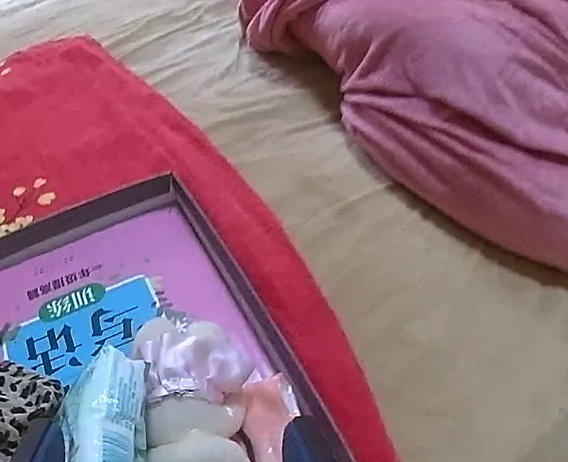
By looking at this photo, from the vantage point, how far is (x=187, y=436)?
0.622ft

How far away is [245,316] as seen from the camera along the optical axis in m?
0.314

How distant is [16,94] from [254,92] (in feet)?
1.004

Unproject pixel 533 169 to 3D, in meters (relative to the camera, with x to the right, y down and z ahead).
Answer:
(0.194, -0.052, 0.339)

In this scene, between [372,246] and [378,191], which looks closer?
[372,246]

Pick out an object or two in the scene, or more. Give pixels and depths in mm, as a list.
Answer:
- cream plush toy (197,453): 183 mm
- box (229,270): 320 mm
- pink scrunchie (197,358): 218 mm
- tissue pack (103,445): 153 mm

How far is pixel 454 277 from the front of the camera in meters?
0.351

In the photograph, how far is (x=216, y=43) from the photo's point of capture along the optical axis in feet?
2.143

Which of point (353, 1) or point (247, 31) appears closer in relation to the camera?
point (353, 1)

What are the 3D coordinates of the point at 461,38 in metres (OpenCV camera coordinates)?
(0.152, -0.159, 0.364)

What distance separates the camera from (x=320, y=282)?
1.118 ft

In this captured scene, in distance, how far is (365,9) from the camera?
0.412 meters

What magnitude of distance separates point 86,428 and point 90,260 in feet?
0.684

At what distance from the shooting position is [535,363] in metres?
0.303

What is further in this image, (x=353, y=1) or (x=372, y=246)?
(x=353, y=1)

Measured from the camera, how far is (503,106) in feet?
1.155

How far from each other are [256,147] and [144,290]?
194 millimetres

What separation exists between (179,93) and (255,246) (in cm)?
28.6
